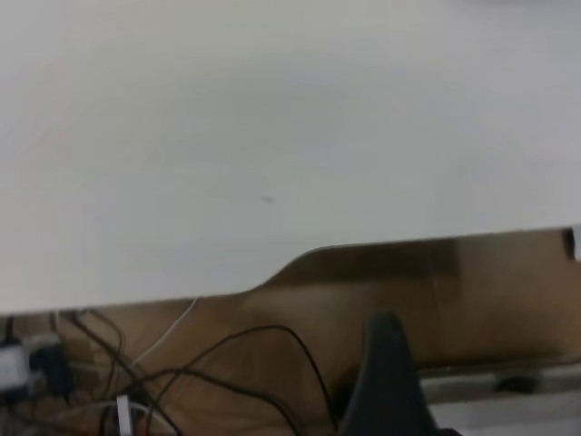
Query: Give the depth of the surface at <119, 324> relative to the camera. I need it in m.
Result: The surface at <119, 324> sits about 0.577 m away.
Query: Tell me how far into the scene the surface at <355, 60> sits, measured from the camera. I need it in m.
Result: Roughly 0.377 m from the viewpoint.
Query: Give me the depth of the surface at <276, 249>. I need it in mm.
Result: I'd estimate 360 mm.
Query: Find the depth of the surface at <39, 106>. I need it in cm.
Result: Around 38.6 cm.
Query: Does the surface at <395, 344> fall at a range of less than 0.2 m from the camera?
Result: yes
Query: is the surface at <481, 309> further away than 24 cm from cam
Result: yes
